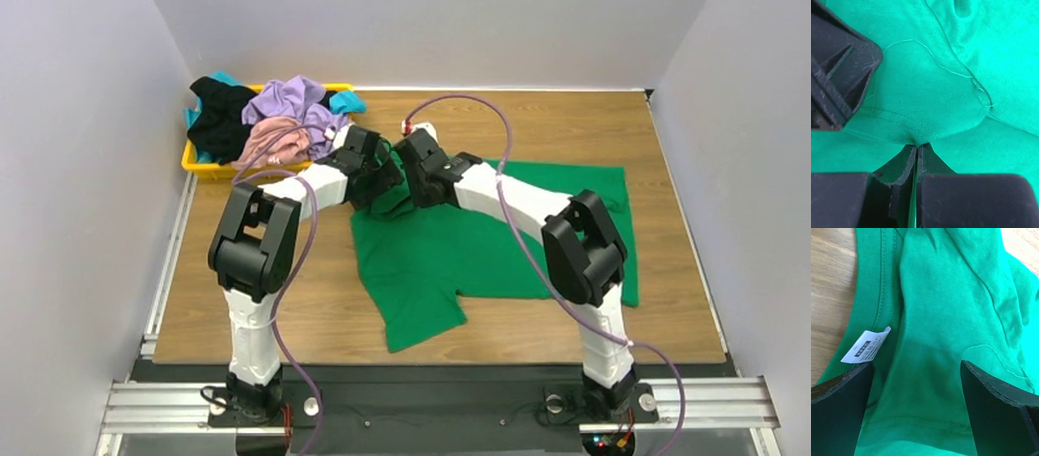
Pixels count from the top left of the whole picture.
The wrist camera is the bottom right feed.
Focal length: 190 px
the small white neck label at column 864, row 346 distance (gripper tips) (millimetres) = 44
